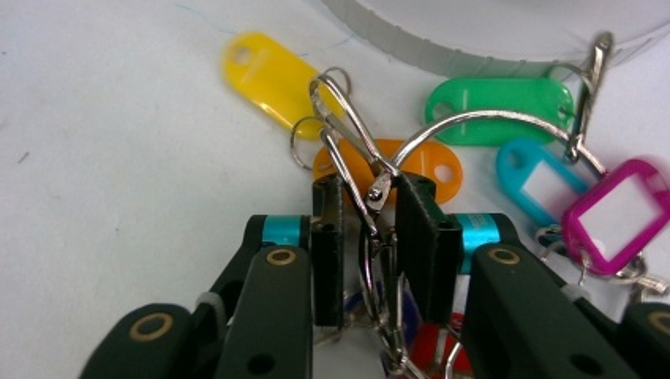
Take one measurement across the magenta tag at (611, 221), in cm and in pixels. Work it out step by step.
Actual size ≈ 3.4 cm
Opposite edges: (574, 259), (660, 173)
Size in pixels = √((660 - 574)² + (259 - 173)²) = 122 px
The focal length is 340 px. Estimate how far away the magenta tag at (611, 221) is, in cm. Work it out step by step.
Depth = focal length × actual size / size in pixels = 340 × 3.4 / 122 = 9.5 cm
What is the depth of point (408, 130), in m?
0.116
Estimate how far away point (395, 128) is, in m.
0.116
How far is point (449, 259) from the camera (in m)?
0.071
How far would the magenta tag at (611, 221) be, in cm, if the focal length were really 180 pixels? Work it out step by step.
Depth = focal length × actual size / size in pixels = 180 × 3.4 / 122 = 5.0 cm
